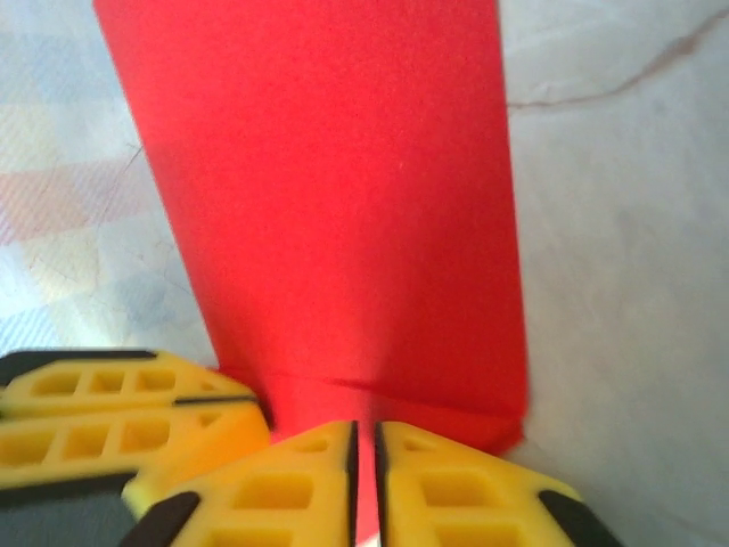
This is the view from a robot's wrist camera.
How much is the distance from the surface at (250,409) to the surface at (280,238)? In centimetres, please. 4.9
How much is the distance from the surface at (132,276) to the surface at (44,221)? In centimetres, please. 9.1
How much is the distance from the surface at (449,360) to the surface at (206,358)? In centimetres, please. 9.2
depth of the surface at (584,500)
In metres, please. 0.070
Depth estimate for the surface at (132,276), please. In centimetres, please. 16.2
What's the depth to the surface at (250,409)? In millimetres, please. 118
